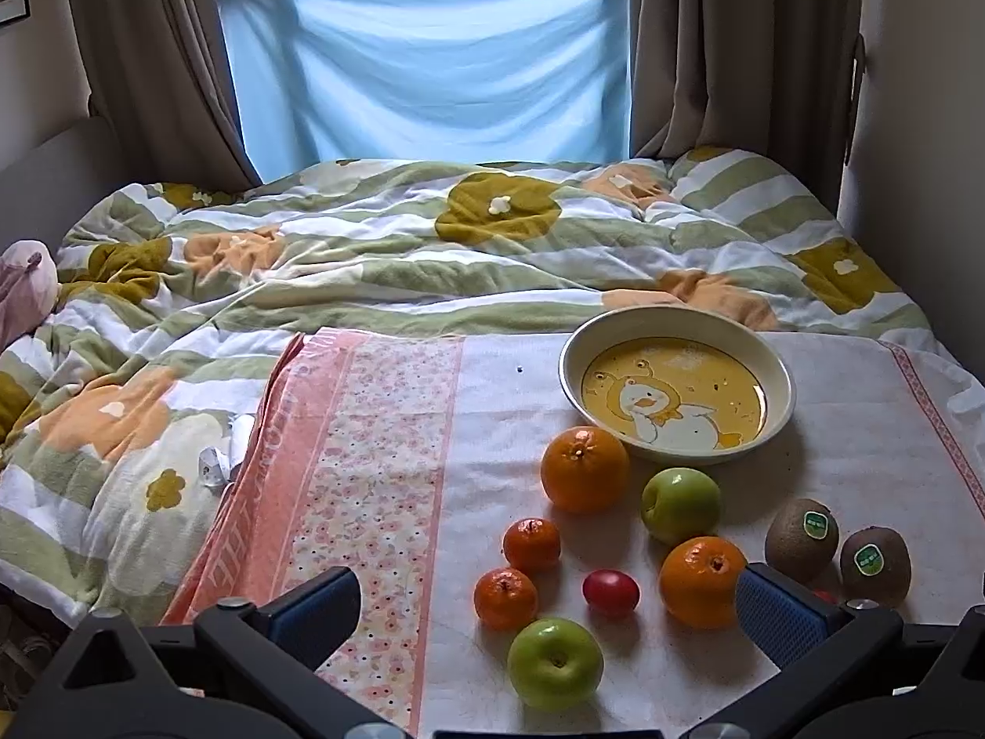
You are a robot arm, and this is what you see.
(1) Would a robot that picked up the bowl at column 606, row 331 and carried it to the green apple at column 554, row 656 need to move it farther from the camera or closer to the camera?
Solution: closer
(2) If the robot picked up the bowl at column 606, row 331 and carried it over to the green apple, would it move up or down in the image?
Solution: down
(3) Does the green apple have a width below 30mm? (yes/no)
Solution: no
